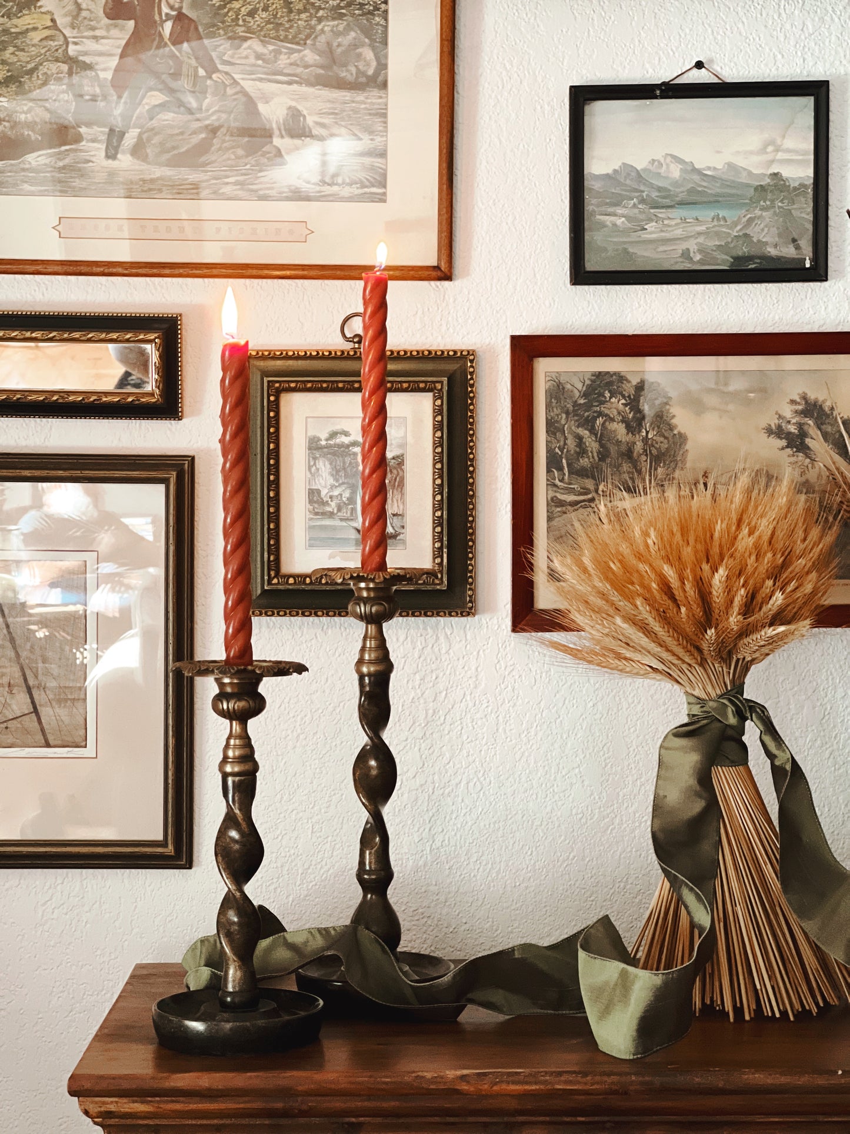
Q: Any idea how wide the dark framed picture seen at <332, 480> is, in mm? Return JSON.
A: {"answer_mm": 202}
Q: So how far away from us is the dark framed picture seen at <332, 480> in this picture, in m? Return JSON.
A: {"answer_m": 1.444}
